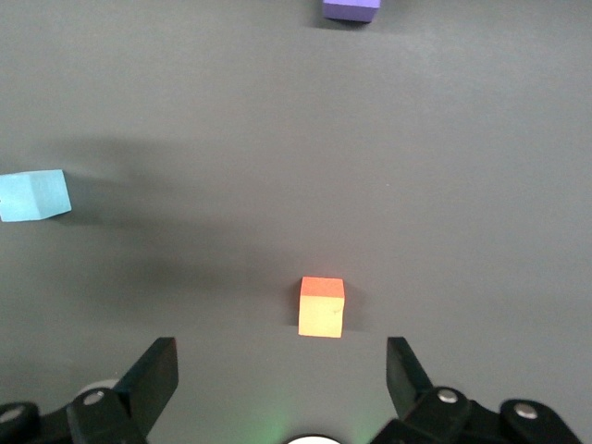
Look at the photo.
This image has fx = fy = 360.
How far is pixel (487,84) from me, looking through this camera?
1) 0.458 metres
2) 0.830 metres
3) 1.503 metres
1

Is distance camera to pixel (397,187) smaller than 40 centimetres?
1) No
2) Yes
1

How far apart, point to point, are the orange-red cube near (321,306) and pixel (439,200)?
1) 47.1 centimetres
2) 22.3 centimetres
2

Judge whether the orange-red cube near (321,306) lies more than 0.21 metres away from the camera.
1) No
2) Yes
2

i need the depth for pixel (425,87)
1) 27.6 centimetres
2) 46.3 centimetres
2

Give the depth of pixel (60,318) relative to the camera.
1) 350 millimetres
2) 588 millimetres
2

